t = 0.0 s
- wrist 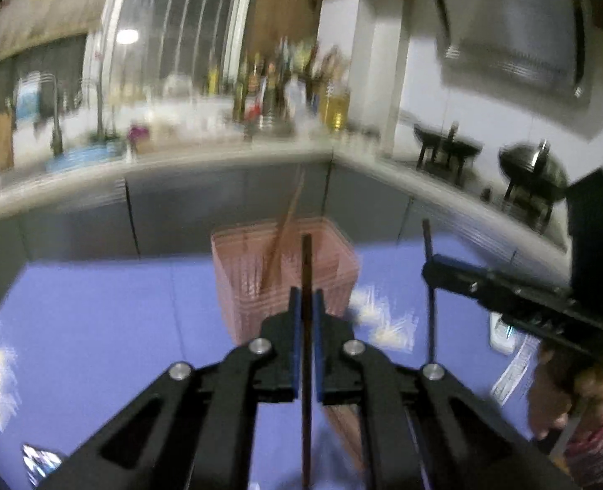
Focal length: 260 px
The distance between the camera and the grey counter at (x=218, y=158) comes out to 69.9 cm.
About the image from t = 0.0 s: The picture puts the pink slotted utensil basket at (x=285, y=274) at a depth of 30.7 cm.
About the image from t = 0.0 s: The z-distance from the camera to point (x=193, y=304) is 34.5 cm.
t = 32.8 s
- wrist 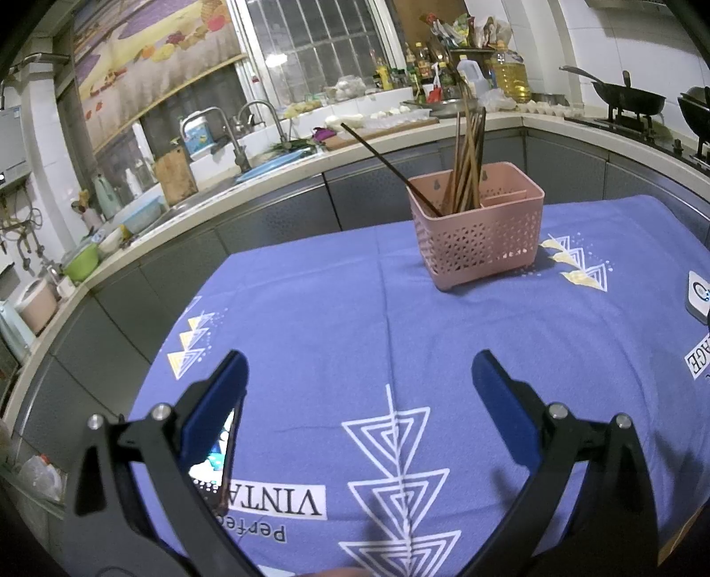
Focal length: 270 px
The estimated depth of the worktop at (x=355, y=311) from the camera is 34.6 cm.
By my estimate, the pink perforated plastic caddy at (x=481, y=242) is 29.5 cm from the camera.
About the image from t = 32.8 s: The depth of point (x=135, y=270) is 76.3 cm.
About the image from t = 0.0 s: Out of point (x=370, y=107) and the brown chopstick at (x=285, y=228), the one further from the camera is point (x=370, y=107).
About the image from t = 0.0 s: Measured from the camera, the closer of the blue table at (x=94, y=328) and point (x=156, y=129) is the blue table at (x=94, y=328).
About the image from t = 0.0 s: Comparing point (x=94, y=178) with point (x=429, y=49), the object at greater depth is point (x=429, y=49).
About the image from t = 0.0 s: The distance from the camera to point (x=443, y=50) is 74.7 cm.
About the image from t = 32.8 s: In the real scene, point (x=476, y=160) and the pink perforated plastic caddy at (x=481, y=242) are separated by 10.6 cm, point to point.
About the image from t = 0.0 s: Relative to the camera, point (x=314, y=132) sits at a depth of 104.2 cm.
